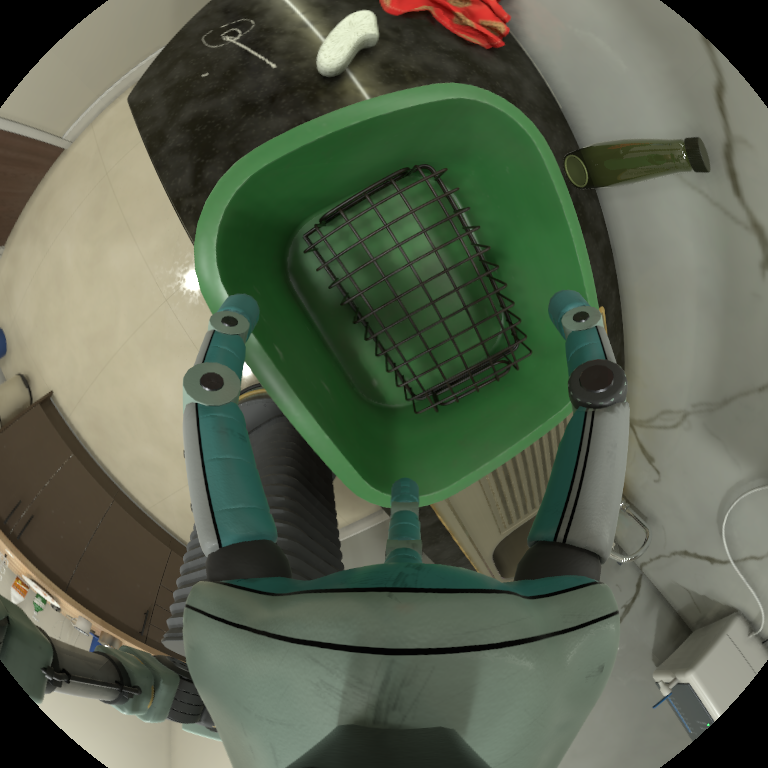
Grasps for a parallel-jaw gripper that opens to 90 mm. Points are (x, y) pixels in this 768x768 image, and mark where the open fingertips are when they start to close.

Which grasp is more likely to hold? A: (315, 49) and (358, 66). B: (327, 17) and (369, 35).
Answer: A

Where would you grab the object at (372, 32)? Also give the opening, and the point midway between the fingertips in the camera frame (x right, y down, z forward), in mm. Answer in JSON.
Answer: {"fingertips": [[316, 37], [373, 57]], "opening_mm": 89, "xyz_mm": [-52, -444, 178]}

